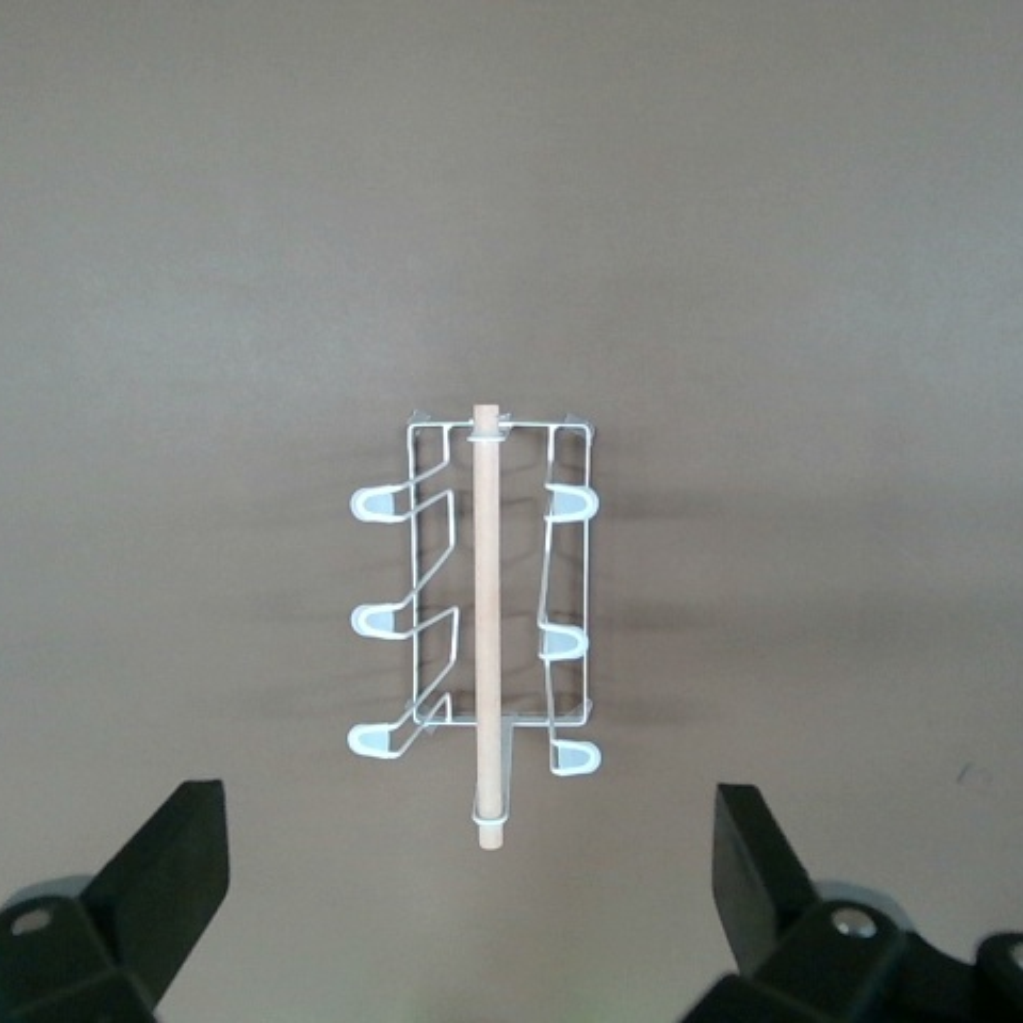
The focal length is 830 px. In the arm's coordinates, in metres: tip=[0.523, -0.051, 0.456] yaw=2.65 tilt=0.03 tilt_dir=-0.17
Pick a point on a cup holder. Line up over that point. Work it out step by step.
Cup holder: at (565, 642)
Spot straight below the gripper: (524, 545)
Error right in the image ~ 0.026 m
Error up in the image ~ -0.036 m
Image right, in the arm's axes = (cos(yaw), sin(yaw)) = (cos(2.65), sin(2.65)) = (-0.882, 0.472)
Image up, in the arm's axes = (-sin(yaw), cos(yaw)) = (-0.472, -0.882)
Move = error right * image right + error up * image up = 0.026 * (-0.882, 0.472) + (-0.036) * (-0.472, -0.882) = (-0.006, 0.044) m
New position = tip + move = (0.523, -0.051) + (-0.006, 0.044) = (0.517, -0.007) m
Distance to move = sqrt((-0.006)**2 + 0.044**2) = 0.044 m
Lined up before moving (within 0.02 m)? 0.044 >= 0.02, so no
